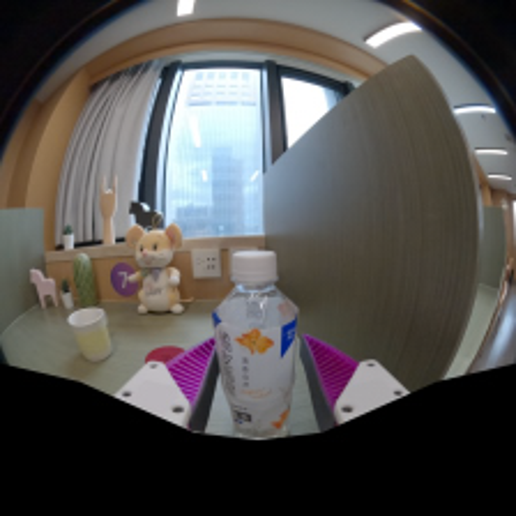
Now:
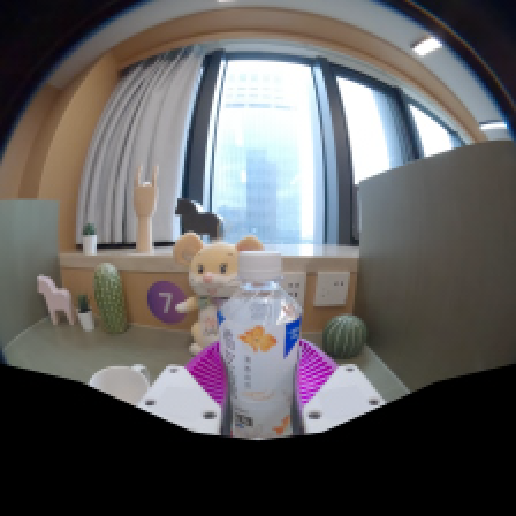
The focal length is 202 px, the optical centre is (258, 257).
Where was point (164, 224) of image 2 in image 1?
[124, 223]
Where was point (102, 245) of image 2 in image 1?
[77, 243]
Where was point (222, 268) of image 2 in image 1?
[154, 246]
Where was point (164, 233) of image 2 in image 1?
[124, 230]
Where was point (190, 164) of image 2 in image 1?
[145, 170]
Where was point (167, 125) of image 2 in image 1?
[126, 138]
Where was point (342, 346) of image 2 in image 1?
hidden
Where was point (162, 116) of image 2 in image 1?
[122, 130]
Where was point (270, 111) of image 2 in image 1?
[217, 116]
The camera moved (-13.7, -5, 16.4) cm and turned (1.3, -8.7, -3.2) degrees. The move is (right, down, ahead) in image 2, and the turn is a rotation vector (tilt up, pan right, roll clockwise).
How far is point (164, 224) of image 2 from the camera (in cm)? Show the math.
Match in image 1: (124, 223)
Lens distortion: too large to triangulate
Depth ≈ 76.9 cm
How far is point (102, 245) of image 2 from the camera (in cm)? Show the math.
Match in image 1: (77, 243)
Lens distortion: too large to triangulate
Depth ≈ 71.1 cm
